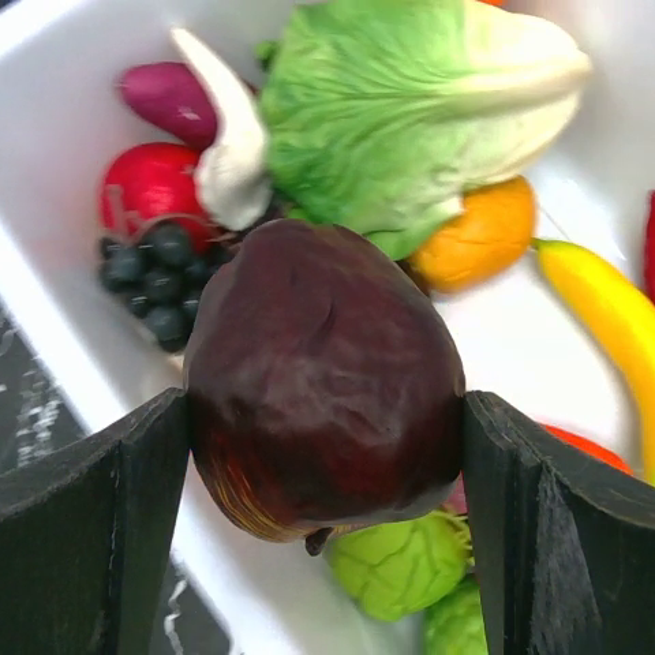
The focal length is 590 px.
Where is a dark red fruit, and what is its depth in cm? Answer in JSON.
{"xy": [325, 358], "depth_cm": 12.8}
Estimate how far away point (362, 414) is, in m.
0.12
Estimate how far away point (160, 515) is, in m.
0.12
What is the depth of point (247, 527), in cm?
14.4
